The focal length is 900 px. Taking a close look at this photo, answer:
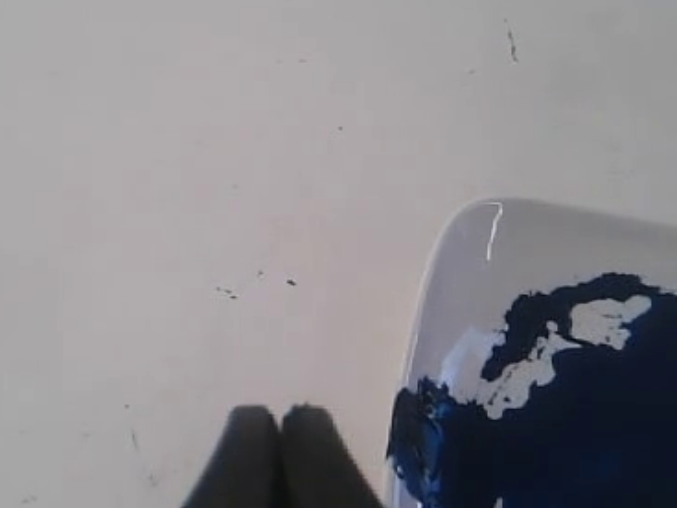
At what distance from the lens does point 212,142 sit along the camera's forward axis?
387 mm

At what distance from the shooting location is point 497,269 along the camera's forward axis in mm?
332

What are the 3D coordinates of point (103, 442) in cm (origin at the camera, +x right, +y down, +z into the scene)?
(-7.2, 5.8, 27.4)

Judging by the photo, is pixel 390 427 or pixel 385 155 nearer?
pixel 390 427

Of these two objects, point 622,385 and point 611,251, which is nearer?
point 622,385

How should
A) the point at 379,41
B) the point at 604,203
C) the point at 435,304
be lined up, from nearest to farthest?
the point at 435,304
the point at 604,203
the point at 379,41

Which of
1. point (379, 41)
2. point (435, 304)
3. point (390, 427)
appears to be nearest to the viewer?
point (390, 427)

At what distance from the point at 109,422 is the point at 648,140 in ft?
0.875

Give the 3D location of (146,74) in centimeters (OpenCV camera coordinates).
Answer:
(-9.1, -8.5, 42.3)

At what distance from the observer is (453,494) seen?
10.50 inches

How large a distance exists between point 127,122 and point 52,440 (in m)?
0.167

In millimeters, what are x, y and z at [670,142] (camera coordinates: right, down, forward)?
(145, -49, 413)

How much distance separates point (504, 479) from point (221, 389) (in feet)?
0.298

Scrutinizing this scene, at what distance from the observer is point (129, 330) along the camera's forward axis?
0.306 m

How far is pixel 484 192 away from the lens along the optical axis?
376 mm

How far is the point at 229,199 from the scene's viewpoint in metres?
0.360

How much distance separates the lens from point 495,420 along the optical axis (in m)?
0.287

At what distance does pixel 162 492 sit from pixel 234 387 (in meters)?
0.043

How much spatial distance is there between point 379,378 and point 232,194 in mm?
106

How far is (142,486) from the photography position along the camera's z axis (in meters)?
0.264

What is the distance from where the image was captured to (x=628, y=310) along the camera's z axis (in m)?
0.326

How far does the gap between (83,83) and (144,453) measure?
0.208m

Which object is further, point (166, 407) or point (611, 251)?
point (611, 251)
